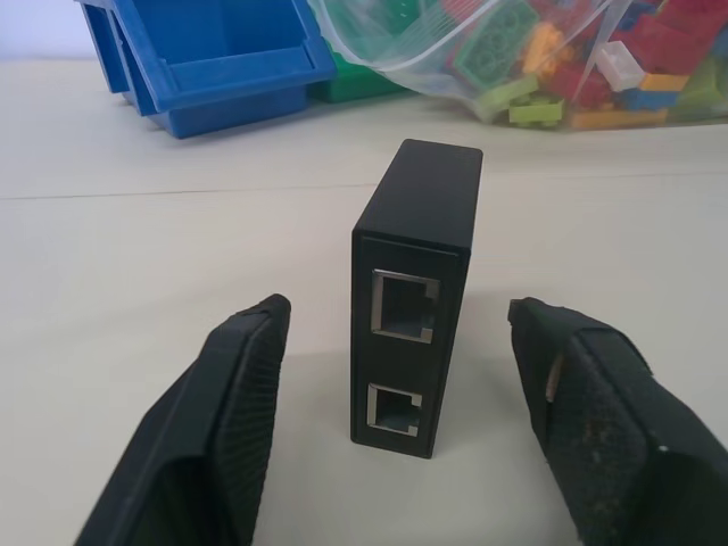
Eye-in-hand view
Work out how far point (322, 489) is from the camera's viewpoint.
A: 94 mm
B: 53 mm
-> A
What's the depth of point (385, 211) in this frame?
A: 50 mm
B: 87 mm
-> B
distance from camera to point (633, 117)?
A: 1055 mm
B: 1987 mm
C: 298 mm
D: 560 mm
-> C
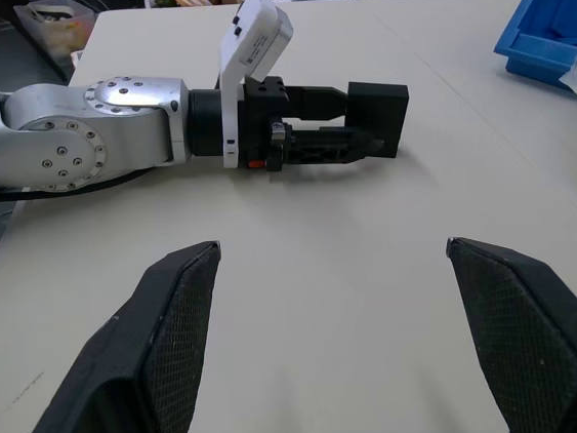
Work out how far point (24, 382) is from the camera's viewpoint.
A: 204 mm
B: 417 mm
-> A
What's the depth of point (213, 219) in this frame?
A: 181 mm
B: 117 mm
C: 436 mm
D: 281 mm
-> D
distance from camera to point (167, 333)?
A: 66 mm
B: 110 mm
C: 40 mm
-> A
